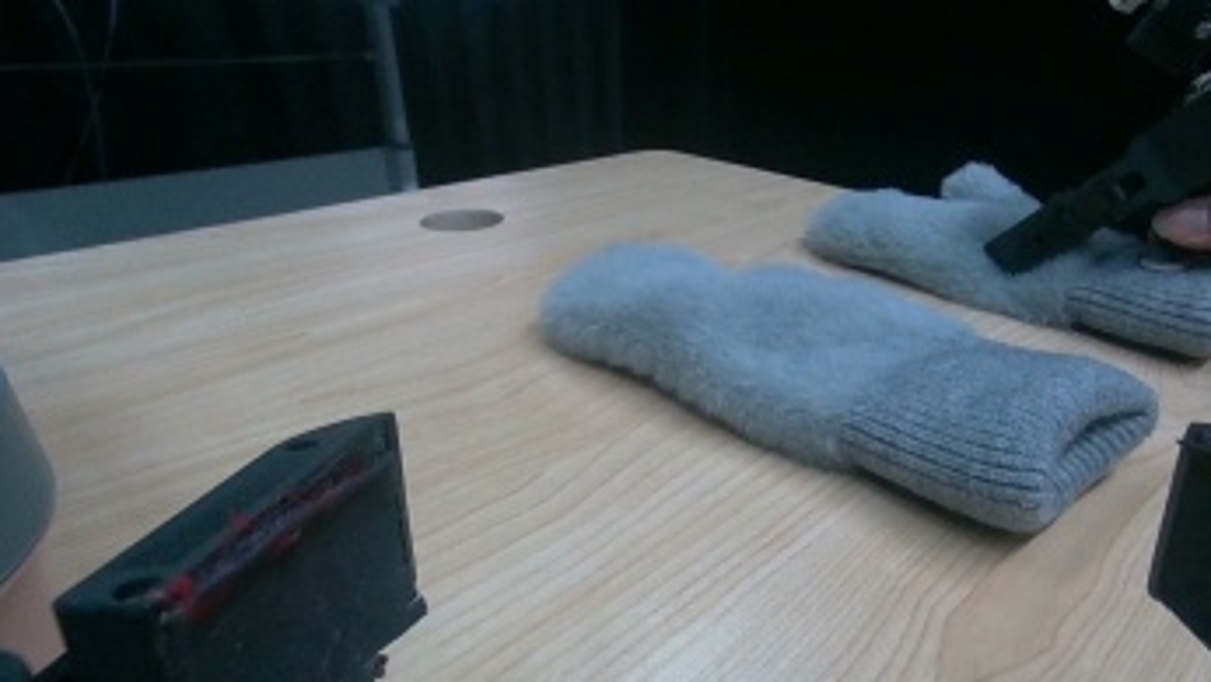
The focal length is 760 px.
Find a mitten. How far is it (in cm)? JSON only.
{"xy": [848, 375], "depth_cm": 24.1}
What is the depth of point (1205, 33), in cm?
29.6
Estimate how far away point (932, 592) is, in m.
0.192
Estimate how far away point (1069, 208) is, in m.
0.331
